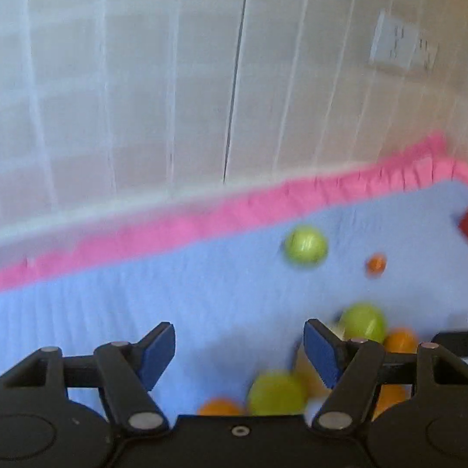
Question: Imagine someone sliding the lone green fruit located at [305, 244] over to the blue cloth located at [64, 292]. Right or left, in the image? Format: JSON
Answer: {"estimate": "left"}

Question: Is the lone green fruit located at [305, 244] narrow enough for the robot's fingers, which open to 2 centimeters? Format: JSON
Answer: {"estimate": false}

